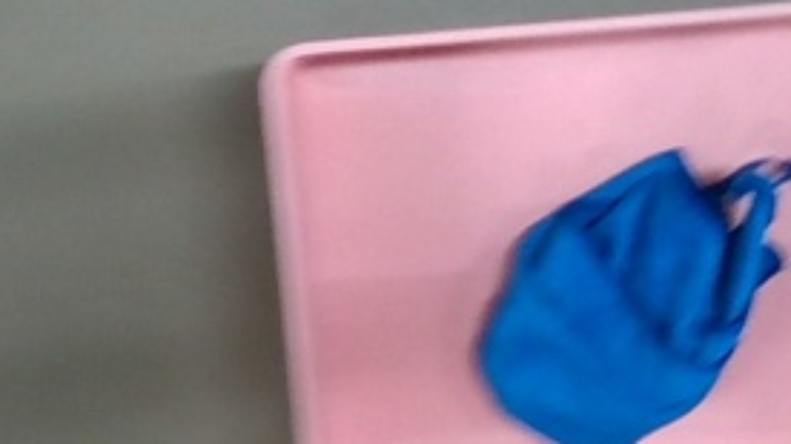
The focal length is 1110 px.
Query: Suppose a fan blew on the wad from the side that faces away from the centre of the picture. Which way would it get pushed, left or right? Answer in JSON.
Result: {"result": "left"}
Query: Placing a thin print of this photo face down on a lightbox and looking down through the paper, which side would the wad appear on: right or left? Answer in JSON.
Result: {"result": "left"}
